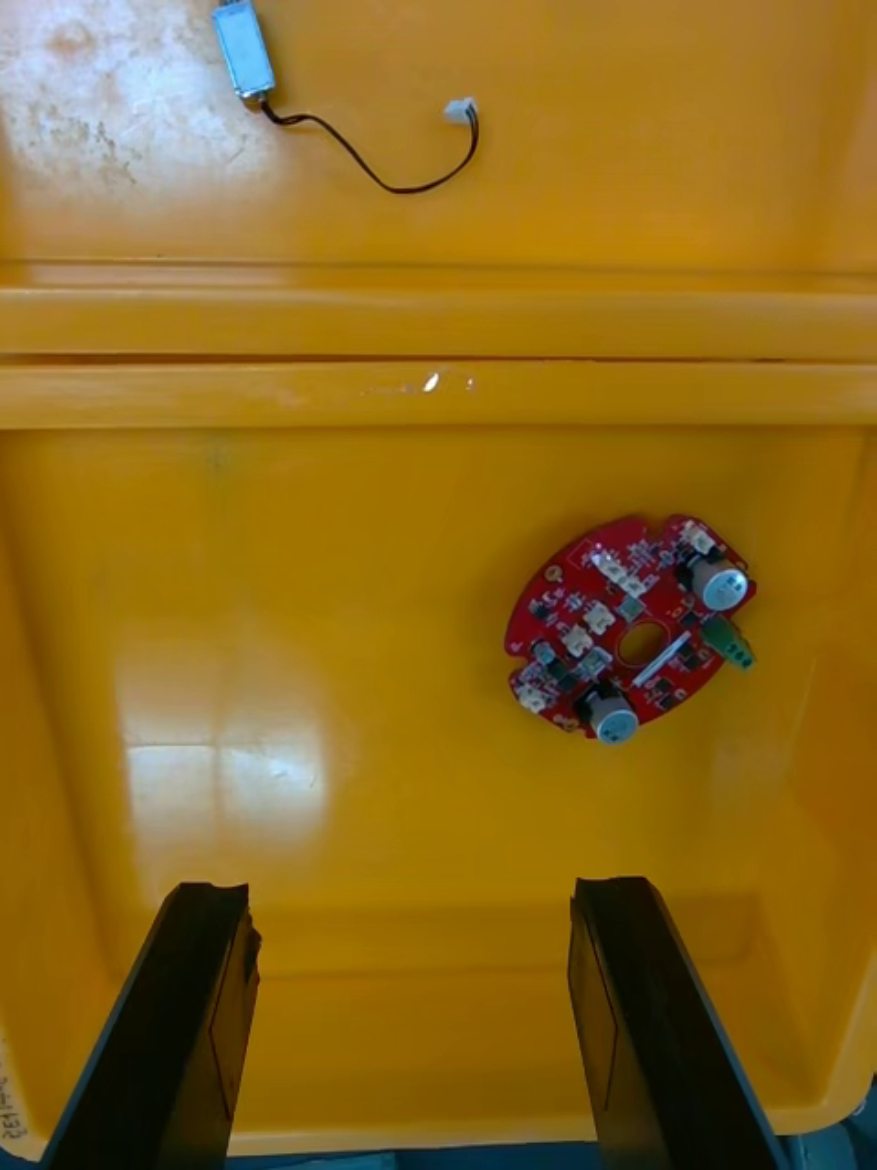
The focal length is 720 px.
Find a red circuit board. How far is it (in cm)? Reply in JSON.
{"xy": [570, 627], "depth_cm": 25.4}
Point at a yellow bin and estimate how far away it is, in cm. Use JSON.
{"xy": [273, 494], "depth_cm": 24.4}
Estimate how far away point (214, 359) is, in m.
0.168
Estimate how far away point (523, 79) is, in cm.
20.1
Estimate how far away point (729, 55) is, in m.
0.201
